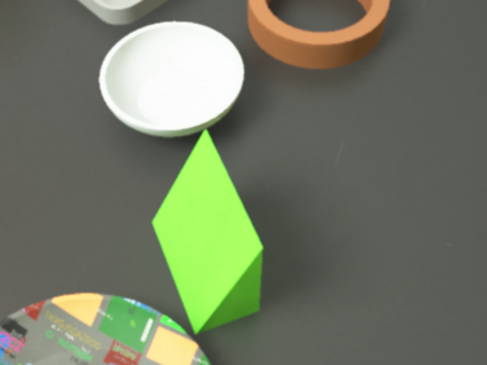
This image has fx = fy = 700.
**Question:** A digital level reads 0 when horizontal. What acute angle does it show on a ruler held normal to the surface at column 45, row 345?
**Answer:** ~64 deg

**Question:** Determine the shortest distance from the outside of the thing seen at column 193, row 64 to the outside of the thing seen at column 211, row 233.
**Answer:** ~3.8 centimetres

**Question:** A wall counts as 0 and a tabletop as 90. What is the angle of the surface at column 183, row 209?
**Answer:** ~27 deg

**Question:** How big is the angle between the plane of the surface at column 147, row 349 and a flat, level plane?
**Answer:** ~27 deg

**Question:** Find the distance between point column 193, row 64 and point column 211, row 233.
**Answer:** ~15.8 centimetres

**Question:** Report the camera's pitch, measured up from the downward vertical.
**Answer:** ~33 deg

